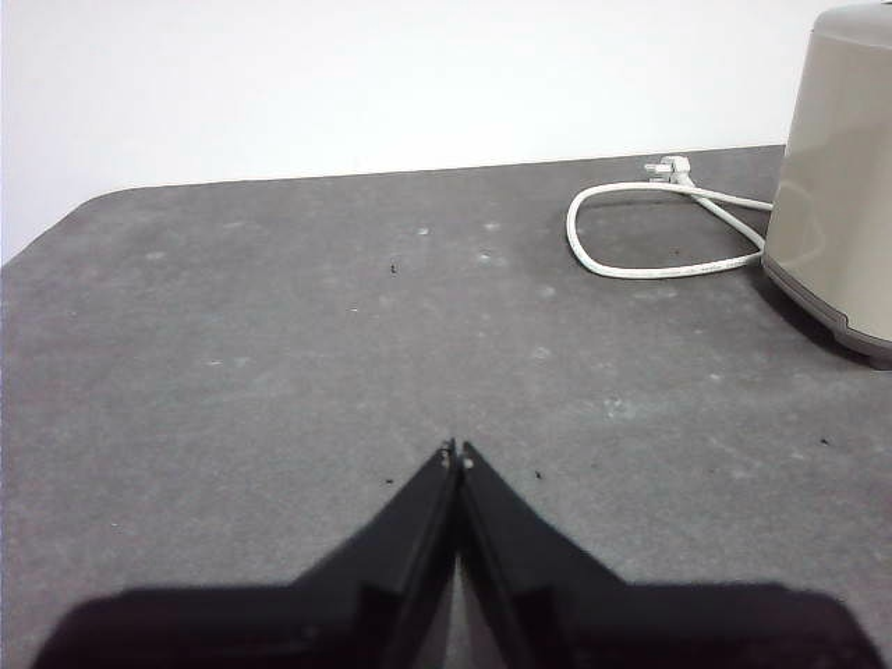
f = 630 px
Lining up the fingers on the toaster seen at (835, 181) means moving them 21.5 centimetres right and 2.7 centimetres up.
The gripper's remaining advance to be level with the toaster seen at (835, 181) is 25.3 centimetres.
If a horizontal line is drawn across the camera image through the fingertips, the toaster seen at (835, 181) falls above it.
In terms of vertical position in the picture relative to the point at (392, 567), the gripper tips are further up.
